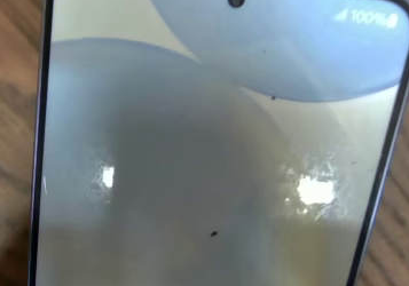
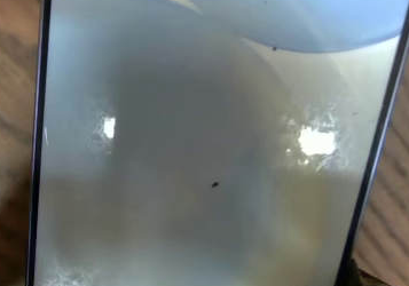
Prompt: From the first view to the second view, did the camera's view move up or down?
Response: down

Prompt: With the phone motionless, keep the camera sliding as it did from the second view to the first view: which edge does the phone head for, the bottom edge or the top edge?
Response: the bottom edge

